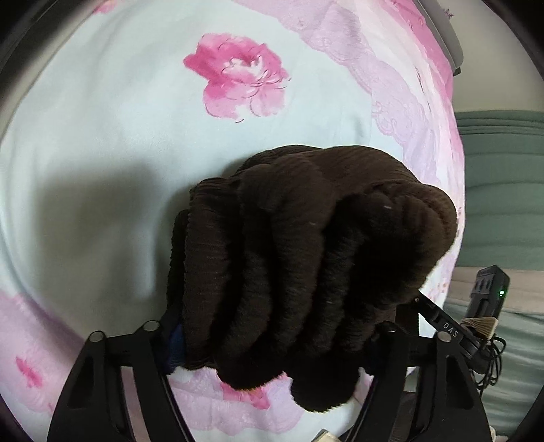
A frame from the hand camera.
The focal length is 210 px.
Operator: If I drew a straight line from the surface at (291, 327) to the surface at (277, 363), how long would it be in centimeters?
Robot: 2.4
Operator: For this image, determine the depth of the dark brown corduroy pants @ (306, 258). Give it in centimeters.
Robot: 6.4
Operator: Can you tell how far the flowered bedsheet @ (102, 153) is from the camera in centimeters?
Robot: 7.6
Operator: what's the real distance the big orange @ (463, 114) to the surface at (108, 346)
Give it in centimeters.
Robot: not visible
